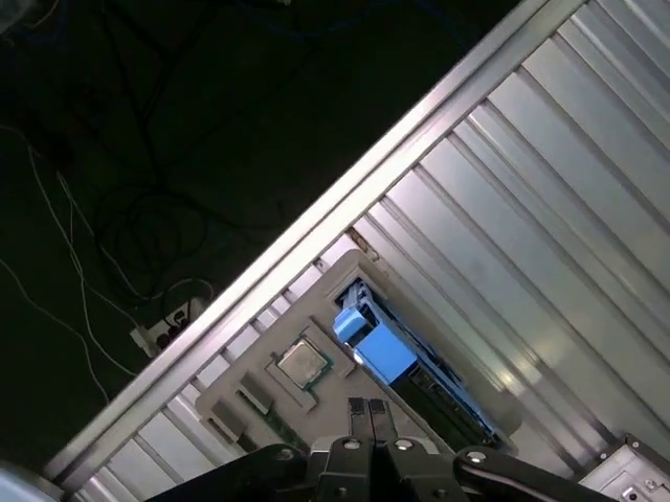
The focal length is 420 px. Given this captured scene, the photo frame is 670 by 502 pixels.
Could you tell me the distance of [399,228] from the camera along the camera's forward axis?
0.363 m

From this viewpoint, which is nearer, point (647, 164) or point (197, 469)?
point (647, 164)

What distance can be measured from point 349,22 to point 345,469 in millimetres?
1265

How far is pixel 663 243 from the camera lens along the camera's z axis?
0.353 meters

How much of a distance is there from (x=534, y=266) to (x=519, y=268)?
0.50 inches

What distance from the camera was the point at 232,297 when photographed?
37.3 centimetres

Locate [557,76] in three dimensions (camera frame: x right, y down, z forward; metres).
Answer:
(0.189, -0.153, 0.349)

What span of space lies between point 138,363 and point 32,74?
0.897 meters

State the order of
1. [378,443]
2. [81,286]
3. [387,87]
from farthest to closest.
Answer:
[81,286] → [387,87] → [378,443]

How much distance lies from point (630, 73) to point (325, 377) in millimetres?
368

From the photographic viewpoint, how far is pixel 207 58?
1.162 metres

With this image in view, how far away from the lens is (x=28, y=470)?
0.381m

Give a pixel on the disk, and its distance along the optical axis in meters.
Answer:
[379,352], 0.210 meters

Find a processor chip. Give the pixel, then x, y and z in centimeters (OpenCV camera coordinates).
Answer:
[302, 362], at (-2.8, 9.1, 35.4)

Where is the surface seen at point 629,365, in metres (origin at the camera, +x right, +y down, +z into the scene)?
(0.260, 0.097, 0.361)

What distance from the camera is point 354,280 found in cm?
32.6

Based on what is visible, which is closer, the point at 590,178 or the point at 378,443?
the point at 378,443

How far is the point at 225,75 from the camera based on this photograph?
116.6 cm

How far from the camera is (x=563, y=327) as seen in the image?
14.26 inches

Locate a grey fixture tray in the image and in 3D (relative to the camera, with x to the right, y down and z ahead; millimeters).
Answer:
(267, 409), at (-57, 129, 347)
